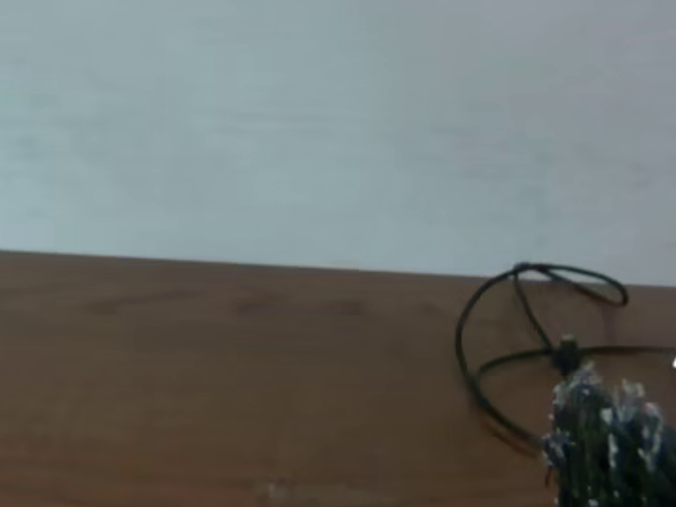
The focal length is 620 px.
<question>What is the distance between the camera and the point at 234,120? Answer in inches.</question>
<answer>The point at 234,120 sits about 23 inches away.</answer>
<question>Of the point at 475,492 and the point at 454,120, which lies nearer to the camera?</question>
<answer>I'd say the point at 475,492.</answer>
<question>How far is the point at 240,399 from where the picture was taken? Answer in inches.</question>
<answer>The camera is 17 inches from the point at 240,399.</answer>
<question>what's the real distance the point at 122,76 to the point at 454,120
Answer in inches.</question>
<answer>Just about 13 inches.</answer>
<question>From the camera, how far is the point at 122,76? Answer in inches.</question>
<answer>It's roughly 22 inches from the lens.</answer>
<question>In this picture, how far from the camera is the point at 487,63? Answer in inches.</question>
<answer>Approximately 23 inches.</answer>
